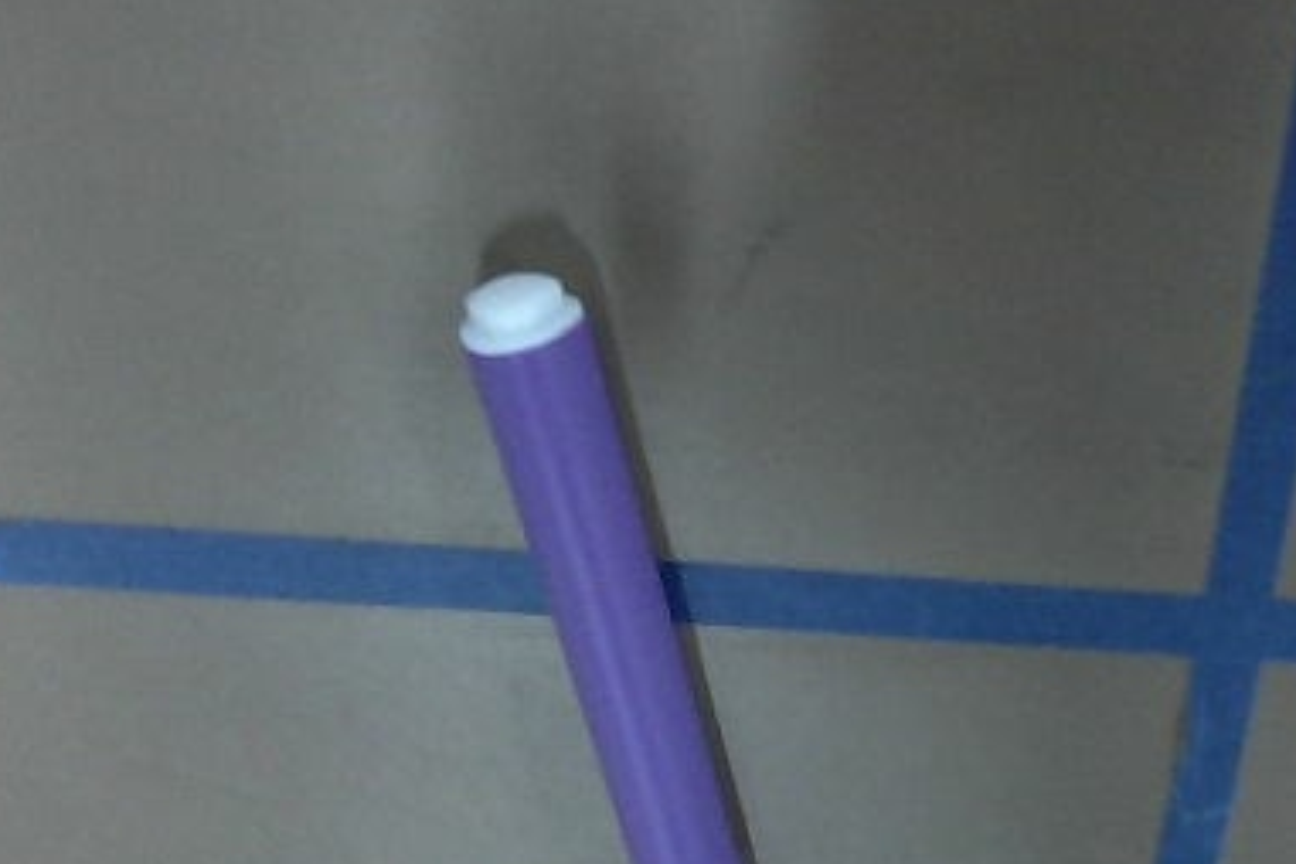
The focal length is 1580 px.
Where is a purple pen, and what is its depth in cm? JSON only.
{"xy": [525, 335], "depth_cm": 19.2}
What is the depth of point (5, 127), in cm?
19.2
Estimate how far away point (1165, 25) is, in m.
0.192
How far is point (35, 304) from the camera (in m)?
0.201
